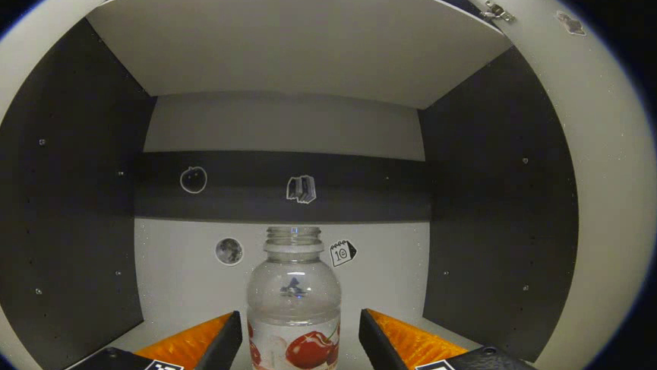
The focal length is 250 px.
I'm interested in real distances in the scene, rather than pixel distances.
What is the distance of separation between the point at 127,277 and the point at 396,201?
40.5 centimetres

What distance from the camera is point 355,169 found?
342mm

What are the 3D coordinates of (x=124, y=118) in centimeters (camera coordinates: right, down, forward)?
(-25.9, -10.8, 22.1)

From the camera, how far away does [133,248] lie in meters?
0.247

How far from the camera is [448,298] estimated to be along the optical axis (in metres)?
0.286

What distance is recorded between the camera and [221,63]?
0.837 feet

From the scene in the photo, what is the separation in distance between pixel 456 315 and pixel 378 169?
0.879 ft

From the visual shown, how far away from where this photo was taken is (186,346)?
0.263 ft

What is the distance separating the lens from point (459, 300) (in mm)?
263

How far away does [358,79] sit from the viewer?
314 millimetres

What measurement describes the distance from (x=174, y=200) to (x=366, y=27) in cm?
33.7

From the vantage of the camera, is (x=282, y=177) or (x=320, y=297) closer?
(x=320, y=297)

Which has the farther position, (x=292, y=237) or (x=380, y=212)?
(x=380, y=212)

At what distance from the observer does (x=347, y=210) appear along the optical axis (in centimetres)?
32.9

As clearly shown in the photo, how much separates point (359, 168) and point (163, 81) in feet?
1.061

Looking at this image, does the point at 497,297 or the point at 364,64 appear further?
the point at 364,64

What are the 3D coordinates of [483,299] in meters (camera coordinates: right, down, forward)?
(0.196, 0.150, 0.221)

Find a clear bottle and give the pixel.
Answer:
(293, 324)
